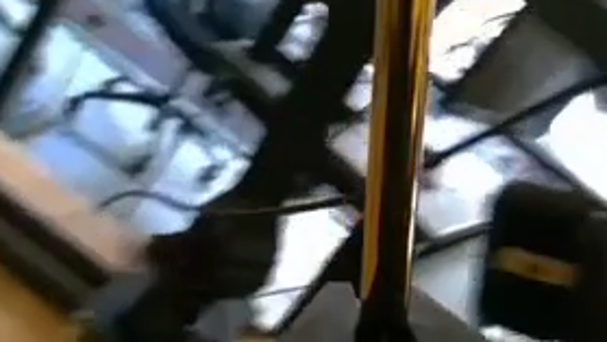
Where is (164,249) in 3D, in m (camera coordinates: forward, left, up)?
(0.609, 0.121, -0.068)

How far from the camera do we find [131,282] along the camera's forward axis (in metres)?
0.672

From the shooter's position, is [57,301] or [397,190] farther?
[57,301]

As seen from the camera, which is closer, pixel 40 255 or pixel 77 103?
pixel 40 255

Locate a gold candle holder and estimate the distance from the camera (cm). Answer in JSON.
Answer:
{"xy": [394, 120], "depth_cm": 9.0}

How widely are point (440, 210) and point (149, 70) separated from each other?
7.474 feet

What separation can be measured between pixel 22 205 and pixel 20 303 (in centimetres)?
12.3

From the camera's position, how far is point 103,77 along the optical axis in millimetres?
3104

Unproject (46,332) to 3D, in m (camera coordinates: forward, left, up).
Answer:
(0.595, 0.219, -0.138)

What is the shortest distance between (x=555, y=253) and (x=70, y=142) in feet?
8.367

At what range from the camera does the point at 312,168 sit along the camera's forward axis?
0.570 m

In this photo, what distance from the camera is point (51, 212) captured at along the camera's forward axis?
720 millimetres

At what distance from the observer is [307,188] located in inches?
22.74

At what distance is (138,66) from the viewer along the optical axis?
10.105 feet

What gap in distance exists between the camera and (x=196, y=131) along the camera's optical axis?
3.176 m

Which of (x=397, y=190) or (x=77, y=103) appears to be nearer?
(x=397, y=190)

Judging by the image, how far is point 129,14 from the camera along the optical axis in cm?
300.6

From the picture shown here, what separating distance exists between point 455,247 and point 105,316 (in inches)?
28.04
